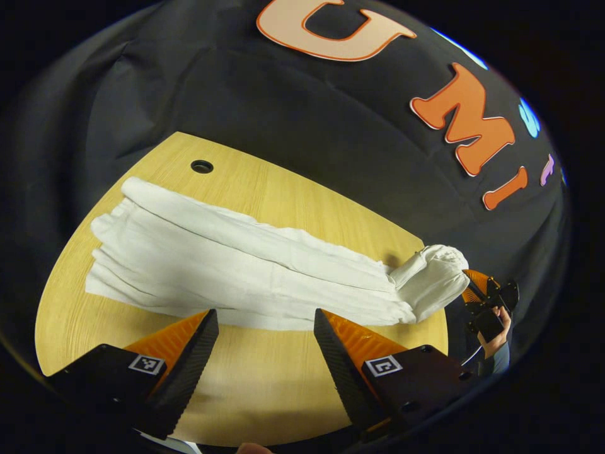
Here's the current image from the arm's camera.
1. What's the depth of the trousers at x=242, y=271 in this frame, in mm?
It's about 328 mm away.
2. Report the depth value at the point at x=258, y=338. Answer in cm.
It's roughly 26.4 cm from the lens.
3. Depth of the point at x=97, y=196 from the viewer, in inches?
About 14.2 in.
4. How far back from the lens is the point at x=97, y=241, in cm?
That's 19.6 cm.
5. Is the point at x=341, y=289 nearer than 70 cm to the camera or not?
Yes
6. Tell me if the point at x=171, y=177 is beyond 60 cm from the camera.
No
